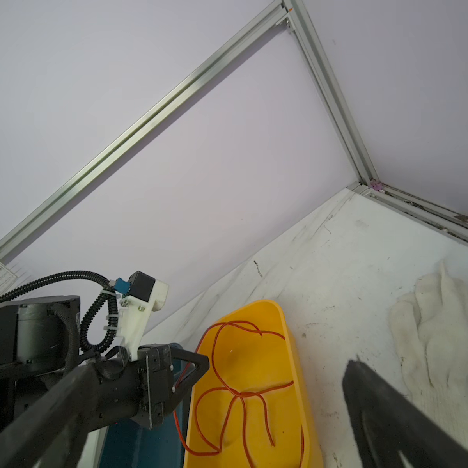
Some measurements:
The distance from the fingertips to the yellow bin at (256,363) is 38.1 cm.
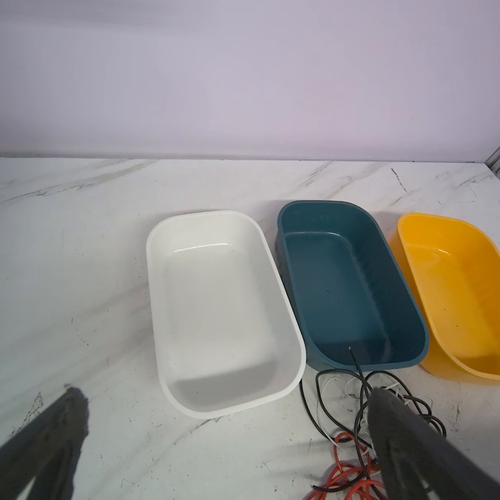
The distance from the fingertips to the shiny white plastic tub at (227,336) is 29.0 cm.
